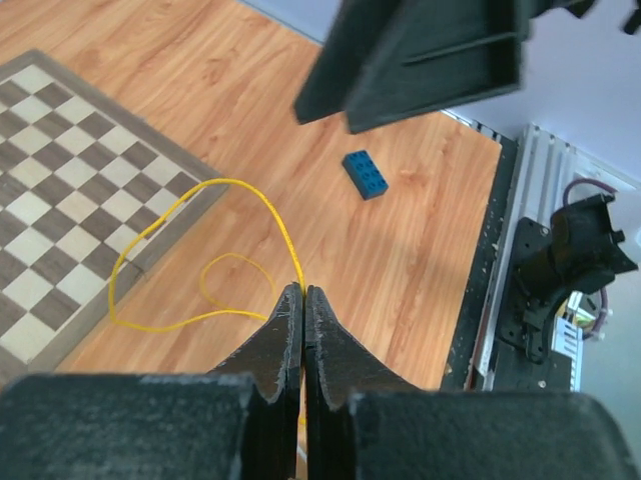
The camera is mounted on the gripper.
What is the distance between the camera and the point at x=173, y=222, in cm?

approx. 44.9 cm

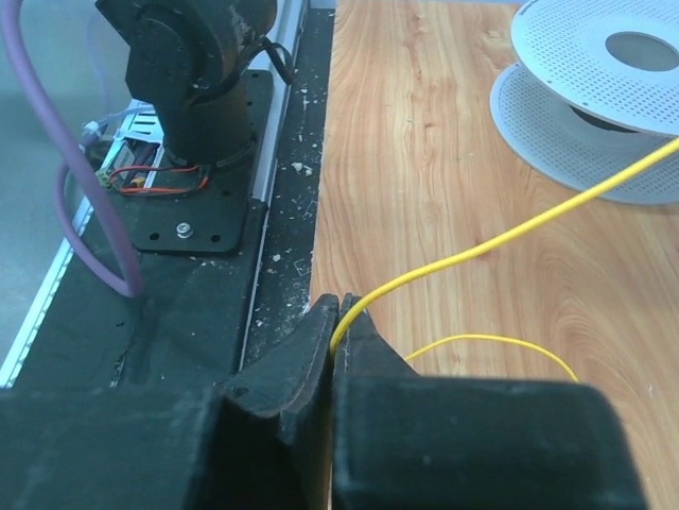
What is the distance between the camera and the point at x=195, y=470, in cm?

approx. 3.7 cm

